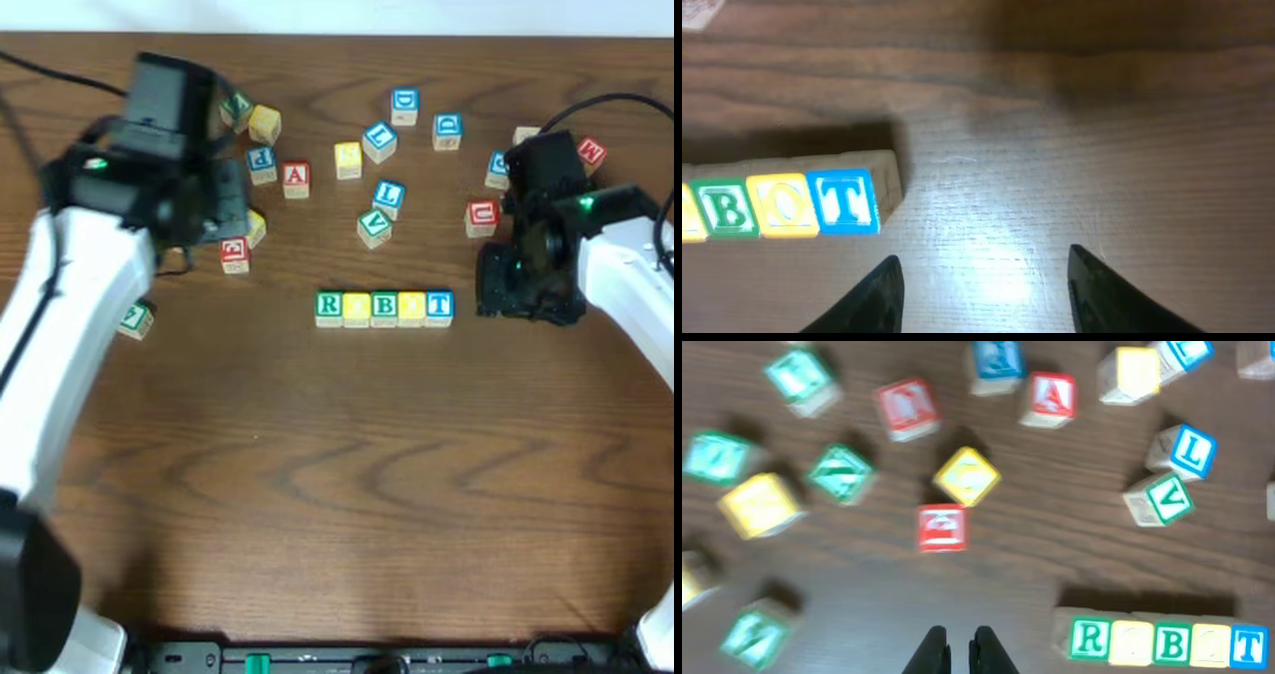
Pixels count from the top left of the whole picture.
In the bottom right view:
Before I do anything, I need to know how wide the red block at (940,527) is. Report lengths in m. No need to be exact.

0.03 metres.

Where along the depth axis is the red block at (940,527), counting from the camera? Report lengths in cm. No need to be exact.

25 centimetres.

